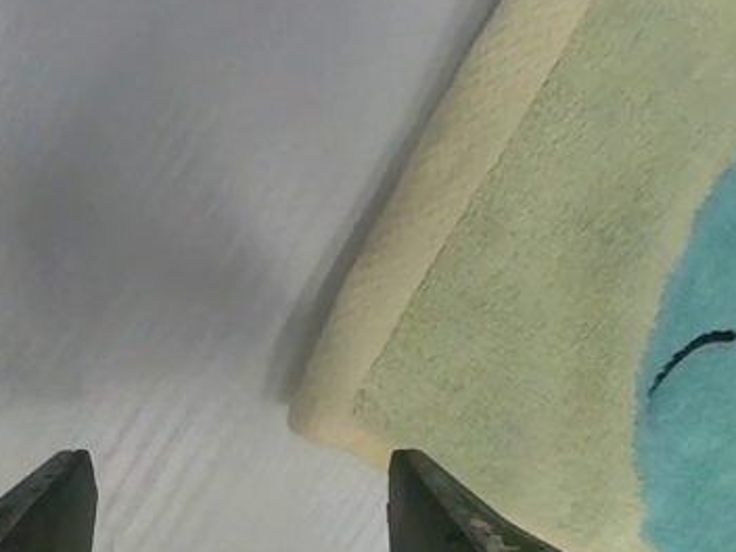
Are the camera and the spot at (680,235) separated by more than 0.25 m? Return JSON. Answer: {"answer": false}
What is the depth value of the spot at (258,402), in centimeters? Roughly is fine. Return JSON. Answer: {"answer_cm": 17}
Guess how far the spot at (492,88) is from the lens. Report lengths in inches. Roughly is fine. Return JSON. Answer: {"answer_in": 7}
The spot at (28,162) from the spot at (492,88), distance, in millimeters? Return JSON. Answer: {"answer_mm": 82}
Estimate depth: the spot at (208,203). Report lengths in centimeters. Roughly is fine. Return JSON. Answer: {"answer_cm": 16}
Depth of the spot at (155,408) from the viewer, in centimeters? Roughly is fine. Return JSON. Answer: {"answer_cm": 16}
